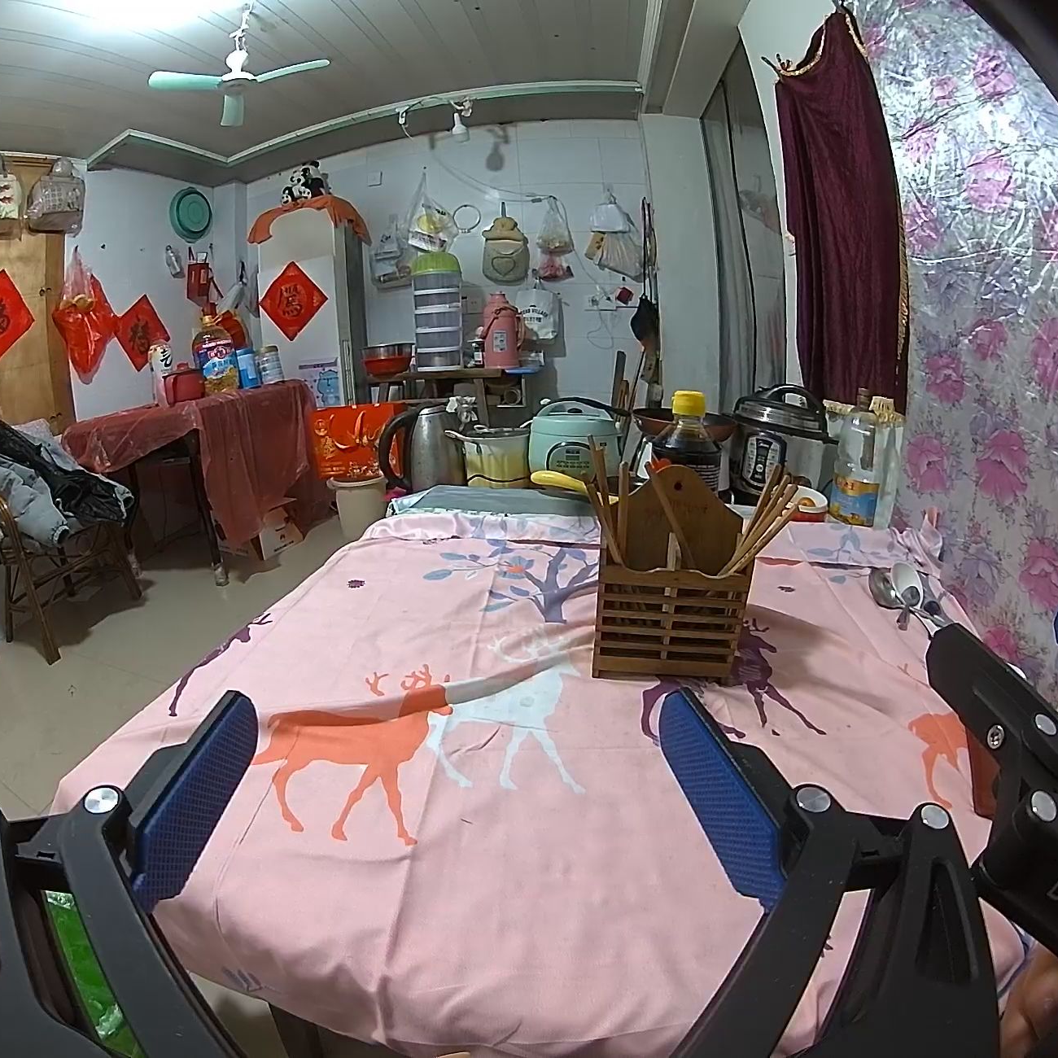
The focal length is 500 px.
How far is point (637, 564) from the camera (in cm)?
47.1
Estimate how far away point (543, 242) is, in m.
2.240
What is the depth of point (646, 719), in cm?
40.2
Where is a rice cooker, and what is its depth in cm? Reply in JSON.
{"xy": [563, 427], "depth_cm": 108.4}
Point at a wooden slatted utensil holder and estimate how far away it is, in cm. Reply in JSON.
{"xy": [662, 622], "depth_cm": 43.9}
